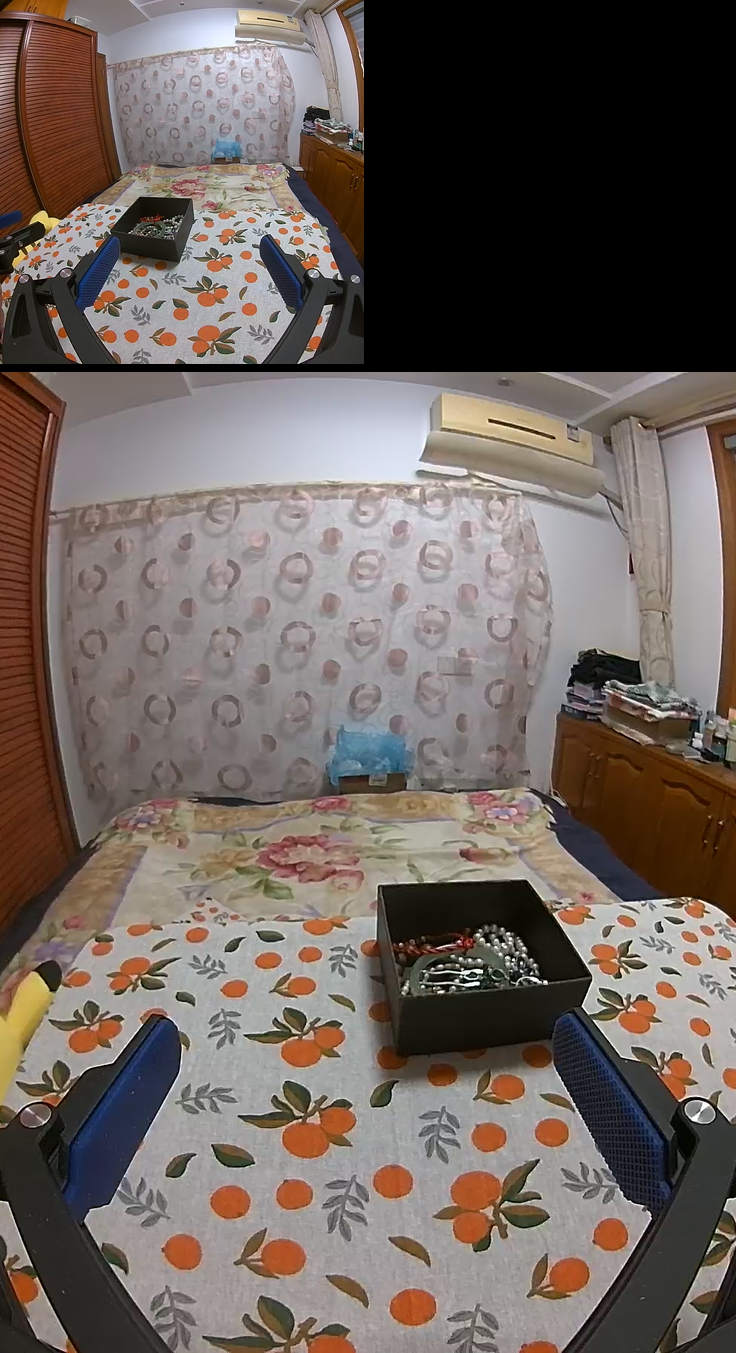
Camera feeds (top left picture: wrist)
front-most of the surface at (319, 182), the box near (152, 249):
the box near (152, 249)
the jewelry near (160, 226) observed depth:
34.2 centimetres
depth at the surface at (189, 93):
191.6 centimetres
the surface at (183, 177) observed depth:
139.1 centimetres
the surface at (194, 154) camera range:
221.0 centimetres
